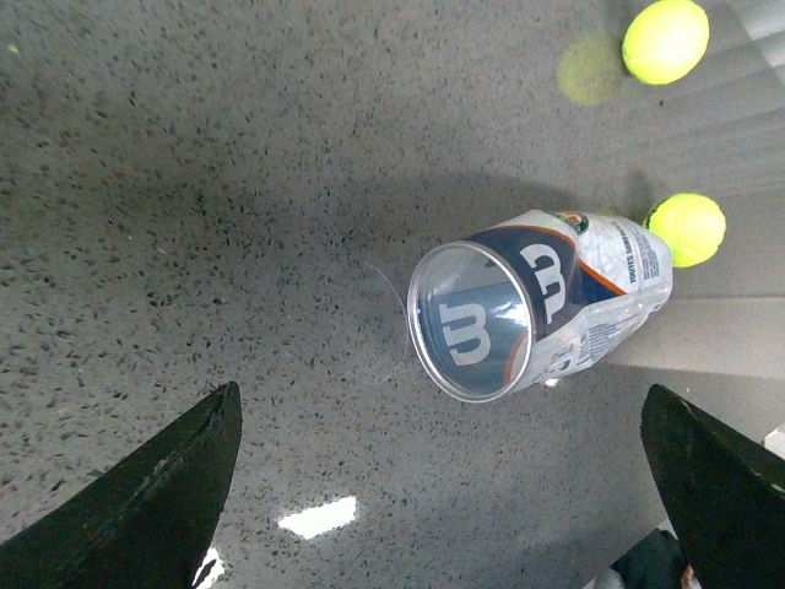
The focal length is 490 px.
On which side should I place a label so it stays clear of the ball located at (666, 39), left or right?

left

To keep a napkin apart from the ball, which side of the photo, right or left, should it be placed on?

left

